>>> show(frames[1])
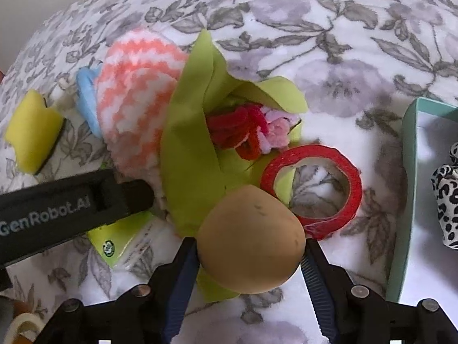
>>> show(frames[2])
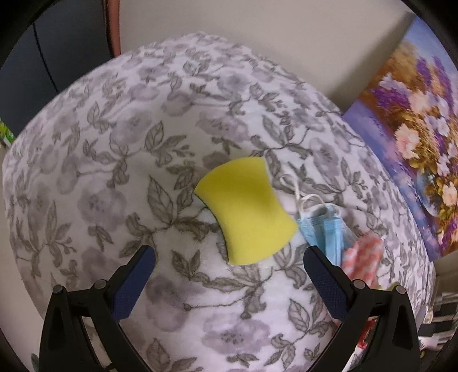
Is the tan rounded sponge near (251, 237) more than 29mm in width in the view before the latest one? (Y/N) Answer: Y.
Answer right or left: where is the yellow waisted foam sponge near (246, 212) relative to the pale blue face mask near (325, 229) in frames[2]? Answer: left
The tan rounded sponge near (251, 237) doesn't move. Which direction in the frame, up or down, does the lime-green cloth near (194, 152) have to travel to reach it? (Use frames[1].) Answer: down
